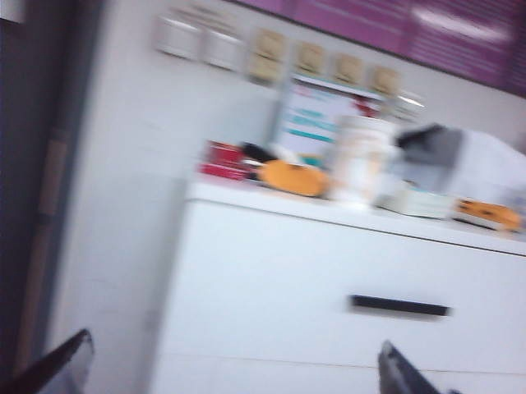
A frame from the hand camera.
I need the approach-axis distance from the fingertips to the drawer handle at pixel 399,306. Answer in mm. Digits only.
298
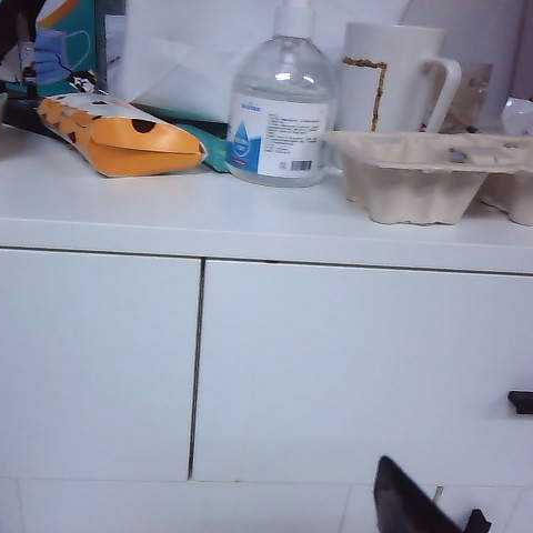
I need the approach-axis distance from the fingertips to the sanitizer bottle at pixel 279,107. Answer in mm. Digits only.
312
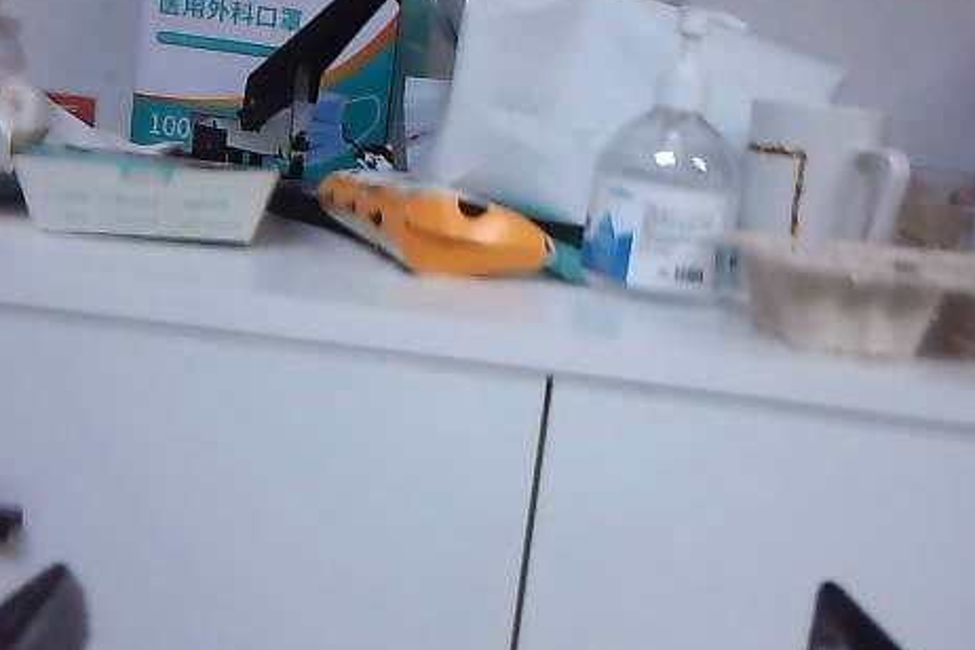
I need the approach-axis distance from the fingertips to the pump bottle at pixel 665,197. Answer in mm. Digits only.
383
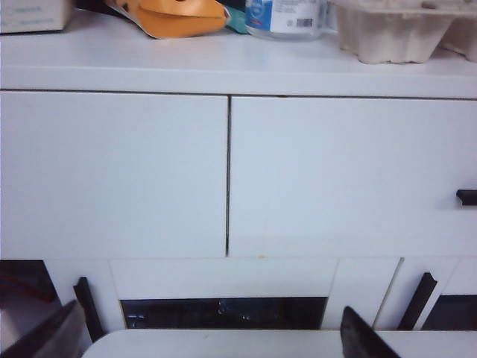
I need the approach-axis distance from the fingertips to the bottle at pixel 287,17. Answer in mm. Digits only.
298
